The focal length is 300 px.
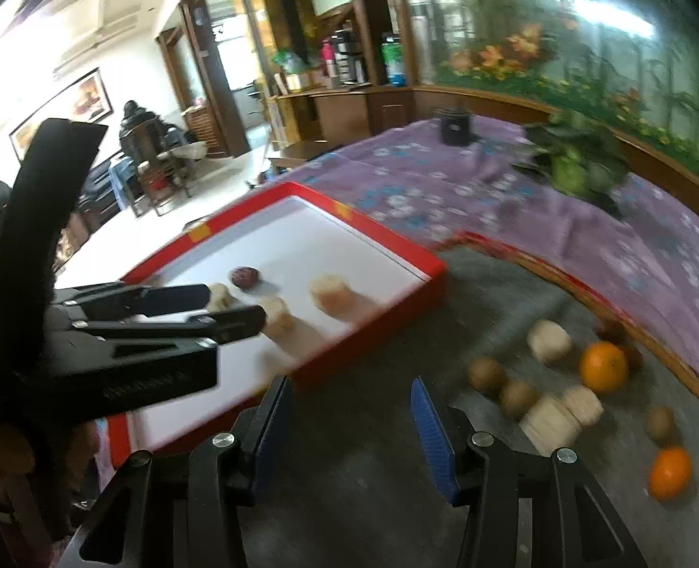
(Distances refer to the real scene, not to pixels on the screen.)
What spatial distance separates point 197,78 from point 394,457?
456.4 centimetres

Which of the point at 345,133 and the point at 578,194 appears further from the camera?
the point at 345,133

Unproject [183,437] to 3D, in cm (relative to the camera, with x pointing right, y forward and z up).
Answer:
(-9.2, 12.8, -8.3)

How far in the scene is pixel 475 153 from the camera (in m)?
0.413

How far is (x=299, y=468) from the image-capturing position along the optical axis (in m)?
0.137

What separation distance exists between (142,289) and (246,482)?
0.497 feet

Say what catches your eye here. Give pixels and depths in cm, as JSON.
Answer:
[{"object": "grey mat", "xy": [378, 470], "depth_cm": 13.2}]

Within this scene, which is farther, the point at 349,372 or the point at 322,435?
the point at 349,372

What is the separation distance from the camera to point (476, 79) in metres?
1.009

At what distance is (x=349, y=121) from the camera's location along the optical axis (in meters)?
1.471

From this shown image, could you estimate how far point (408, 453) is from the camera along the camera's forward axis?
13.7 cm

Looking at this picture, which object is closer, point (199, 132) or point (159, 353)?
point (159, 353)

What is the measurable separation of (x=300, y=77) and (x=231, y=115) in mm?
2021

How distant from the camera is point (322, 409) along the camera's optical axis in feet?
0.533

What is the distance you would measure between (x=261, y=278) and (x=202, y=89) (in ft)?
13.010

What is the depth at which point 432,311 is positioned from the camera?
0.204 metres

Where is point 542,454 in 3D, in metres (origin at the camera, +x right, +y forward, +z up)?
(0.099, 0.107, -0.084)

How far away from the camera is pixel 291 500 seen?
124mm
